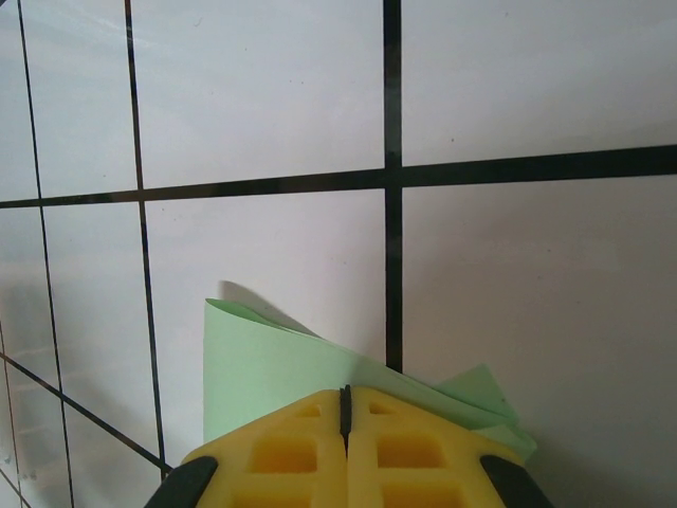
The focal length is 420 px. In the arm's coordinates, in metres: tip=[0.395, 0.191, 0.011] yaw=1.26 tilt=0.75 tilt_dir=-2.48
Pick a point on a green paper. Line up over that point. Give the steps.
Green paper: pixel (264, 365)
Spot straight below the gripper: (353, 409)
Offset right in the picture ≈ -0.028 m
Offset up in the picture ≈ 0.006 m
Picture right, in the arm's axes = (cos(yaw), sin(yaw)) = (cos(1.26), sin(1.26)) = (0.306, 0.952)
Picture up, in the arm's axes = (-sin(yaw), cos(yaw)) = (-0.952, 0.306)
Move = offset right × picture right + offset up × picture up = -0.028 × (0.306, 0.952) + 0.006 × (-0.952, 0.306) = (-0.014, -0.025) m
New position = tip + move = (0.395, 0.191) + (-0.014, -0.025) = (0.381, 0.166) m
Length of the move = √((-0.014)² + (-0.025)²) = 0.029 m
Lined up to begin with (within 0.02 m)? 0.029 ≥ 0.02, so no
